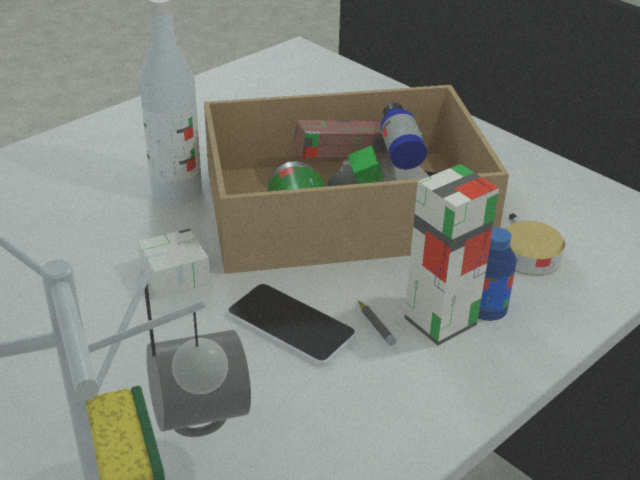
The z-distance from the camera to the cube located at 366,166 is 1.29 m.
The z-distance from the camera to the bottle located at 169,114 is 1.25 m.
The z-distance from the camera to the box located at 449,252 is 1.03 m.
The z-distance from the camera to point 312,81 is 1.67 m.
